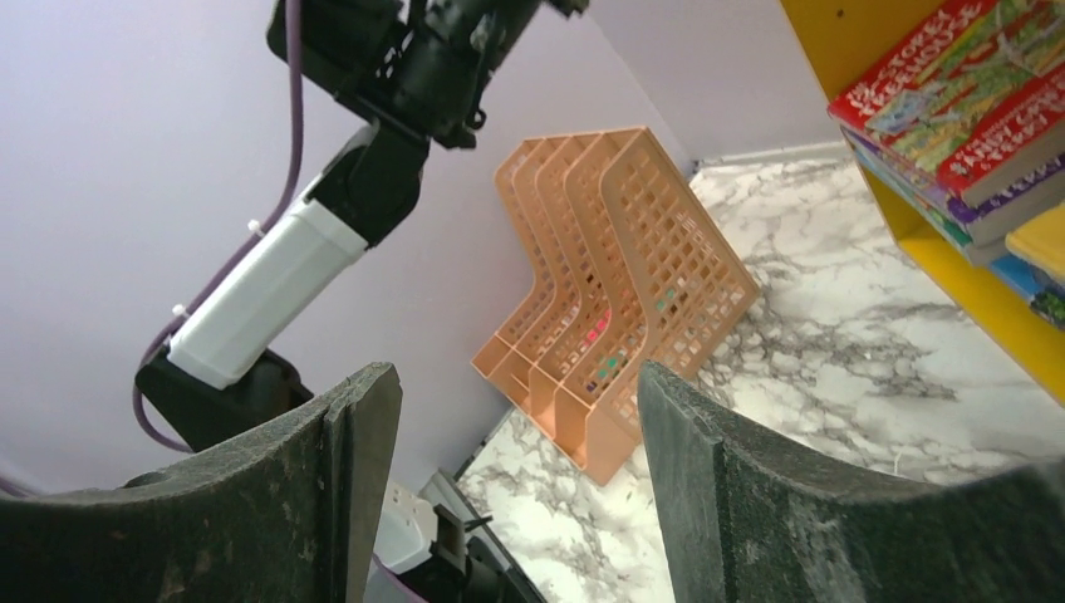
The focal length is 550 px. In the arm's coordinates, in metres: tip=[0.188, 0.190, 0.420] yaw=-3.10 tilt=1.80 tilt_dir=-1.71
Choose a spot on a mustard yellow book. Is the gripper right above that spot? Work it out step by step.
Mustard yellow book: at (1036, 239)
Where the gripper would land: below the picture
Offset right in the picture ≈ 0.199 m
Offset up in the picture ≈ 0.156 m
Picture right, in the arm's axes = (cos(yaw), sin(yaw)) = (cos(-3.10), sin(-3.10)) = (-0.999, -0.042)
Picture up, in the arm's axes = (-sin(yaw), cos(yaw)) = (0.042, -0.999)
Move = offset right * picture right + offset up * picture up = 0.199 * (-0.999, -0.042) + 0.156 * (0.042, -0.999) = (-0.192, -0.164) m
Goal = tip + move = (0.188, 0.190) + (-0.192, -0.164) = (-0.004, 0.026) m
Length of the move = sqrt((-0.192)^2 + (-0.164)^2) = 0.253 m
Lined up (within 0.02 m)? 0.253 >= 0.02, so no
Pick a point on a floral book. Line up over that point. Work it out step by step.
Floral book: at (956, 103)
Where the gripper would land: below the picture
Offset right in the picture ≈ 0.245 m
Offset up in the picture ≈ 0.291 m
Picture right, in the arm's axes = (cos(yaw), sin(yaw)) = (cos(-3.10), sin(-3.10)) = (-0.999, -0.042)
Picture up, in the arm's axes = (-sin(yaw), cos(yaw)) = (0.042, -0.999)
Move = offset right * picture right + offset up * picture up = 0.245 * (-0.999, -0.042) + 0.291 * (0.042, -0.999) = (-0.233, -0.301) m
Goal = tip + move = (0.188, 0.190) + (-0.233, -0.301) = (-0.045, -0.111) m
Length of the move = sqrt((-0.233)^2 + (-0.301)^2) = 0.381 m
Lined up already (within 0.02 m)? 0.381 >= 0.02, so no
